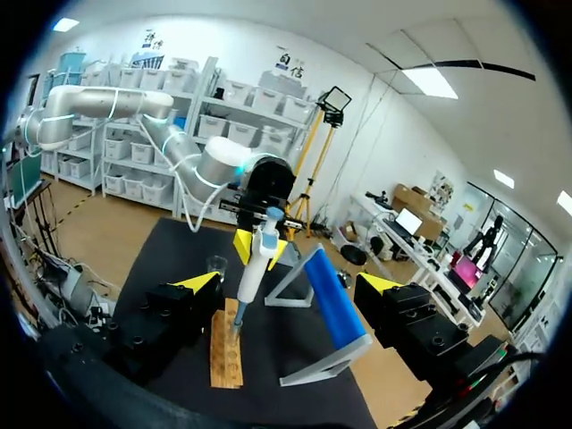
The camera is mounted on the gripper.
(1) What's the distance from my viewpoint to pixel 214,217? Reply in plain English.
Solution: Along the camera's viewing axis, pixel 214,217 is 210.8 centimetres out.
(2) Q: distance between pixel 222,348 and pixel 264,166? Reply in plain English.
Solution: From pixel 222,348 to pixel 264,166 it is 44.7 centimetres.
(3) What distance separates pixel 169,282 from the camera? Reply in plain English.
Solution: The picture puts pixel 169,282 at a depth of 48.3 centimetres.
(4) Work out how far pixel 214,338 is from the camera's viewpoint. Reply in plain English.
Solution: From the viewpoint of this photo, pixel 214,338 is 37.9 centimetres away.
